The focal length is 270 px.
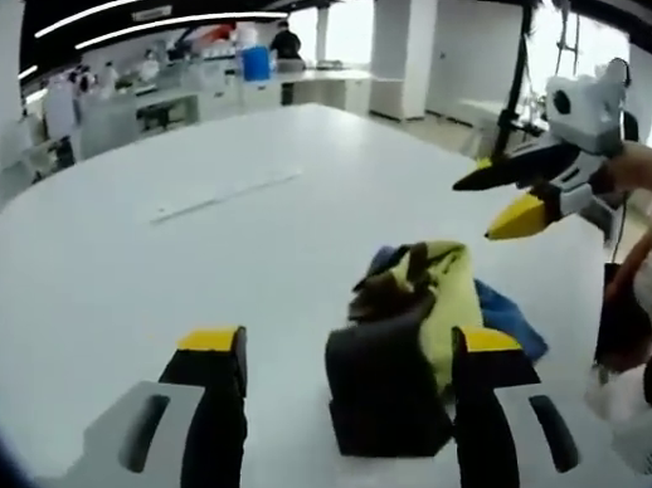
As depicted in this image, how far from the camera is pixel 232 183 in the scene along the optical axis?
0.465 metres

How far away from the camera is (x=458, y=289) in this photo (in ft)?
0.614

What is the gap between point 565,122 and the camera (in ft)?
0.464

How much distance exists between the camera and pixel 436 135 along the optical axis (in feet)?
11.310

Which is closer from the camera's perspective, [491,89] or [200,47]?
[491,89]

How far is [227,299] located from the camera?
265 mm

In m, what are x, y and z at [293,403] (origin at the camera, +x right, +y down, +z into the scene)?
(-0.028, 0.128, 0.187)

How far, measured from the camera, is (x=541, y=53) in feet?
7.871

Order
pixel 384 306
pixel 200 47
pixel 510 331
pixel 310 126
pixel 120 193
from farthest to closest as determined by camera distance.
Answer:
pixel 200 47, pixel 310 126, pixel 120 193, pixel 510 331, pixel 384 306

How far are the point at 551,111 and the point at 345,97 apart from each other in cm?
294.3

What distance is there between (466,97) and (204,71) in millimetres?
4268

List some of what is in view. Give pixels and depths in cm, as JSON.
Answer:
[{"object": "garment", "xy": [451, 298], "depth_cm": 18.3}, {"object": "white counter", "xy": [185, 286], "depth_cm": 27.4}]

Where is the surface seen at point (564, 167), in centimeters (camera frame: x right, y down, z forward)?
(20.7, -6.0, 15.6)

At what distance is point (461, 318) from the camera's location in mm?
166

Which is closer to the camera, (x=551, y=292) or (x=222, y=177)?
(x=551, y=292)

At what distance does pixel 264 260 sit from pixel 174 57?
6369 millimetres

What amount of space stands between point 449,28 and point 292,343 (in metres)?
5.531

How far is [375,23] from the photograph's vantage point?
3.405 m
